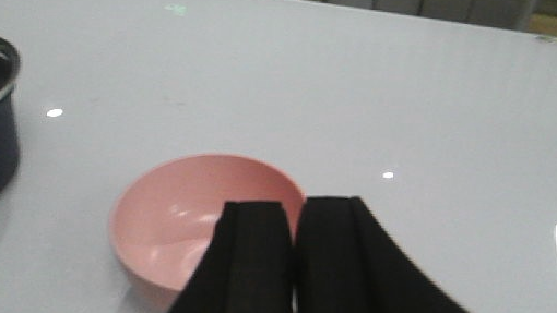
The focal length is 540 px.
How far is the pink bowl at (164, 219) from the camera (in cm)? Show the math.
True size ≈ 13.0 cm
Opposite edges: (117, 253), (282, 172)
Size in pixels = √((282 − 117)² + (253 − 172)²) = 184 px
Depth = focal length × true size ÷ size in pixels = 540 × 13.0 ÷ 184 = 38.2 cm
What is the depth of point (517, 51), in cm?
79.1
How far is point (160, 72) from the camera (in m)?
0.658
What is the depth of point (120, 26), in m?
0.772
